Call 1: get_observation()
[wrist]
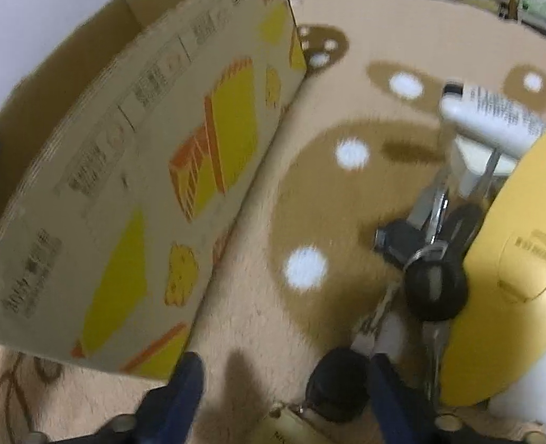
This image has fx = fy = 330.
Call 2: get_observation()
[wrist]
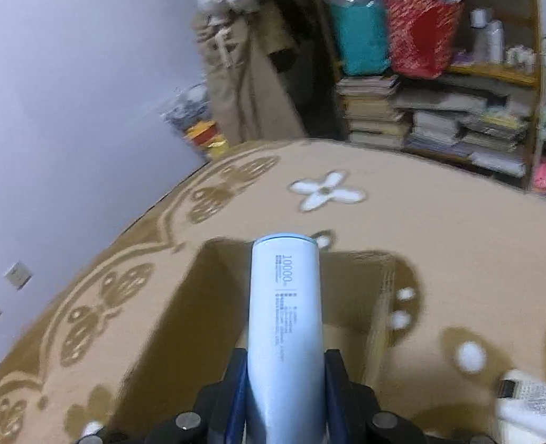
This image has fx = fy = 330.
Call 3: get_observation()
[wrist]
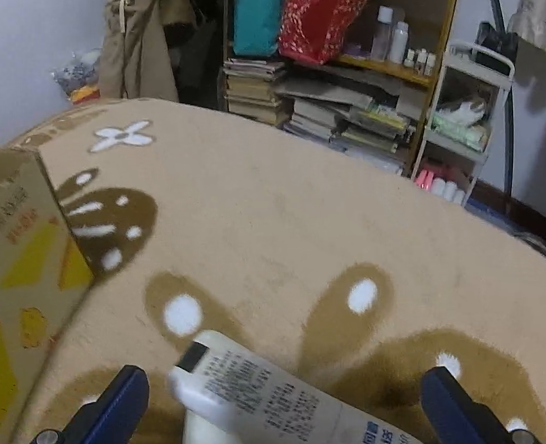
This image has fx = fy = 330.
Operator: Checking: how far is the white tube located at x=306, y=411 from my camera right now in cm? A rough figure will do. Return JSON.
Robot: {"value_cm": 13}
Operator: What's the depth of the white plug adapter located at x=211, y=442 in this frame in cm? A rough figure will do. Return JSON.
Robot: {"value_cm": 12}
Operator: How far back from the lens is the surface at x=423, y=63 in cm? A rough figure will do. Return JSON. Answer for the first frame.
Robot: {"value_cm": 22}
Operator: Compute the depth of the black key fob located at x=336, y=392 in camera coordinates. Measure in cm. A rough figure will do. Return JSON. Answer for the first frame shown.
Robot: {"value_cm": 12}
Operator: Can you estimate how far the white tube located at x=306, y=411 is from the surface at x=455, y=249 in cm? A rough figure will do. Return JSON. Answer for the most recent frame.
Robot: {"value_cm": 21}
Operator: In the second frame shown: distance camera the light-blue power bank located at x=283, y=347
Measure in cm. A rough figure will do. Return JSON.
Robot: {"value_cm": 10}
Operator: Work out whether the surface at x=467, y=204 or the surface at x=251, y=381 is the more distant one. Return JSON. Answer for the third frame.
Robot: {"value": "surface at x=467, y=204"}
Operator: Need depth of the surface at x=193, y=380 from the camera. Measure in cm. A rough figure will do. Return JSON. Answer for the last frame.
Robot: {"value_cm": 13}
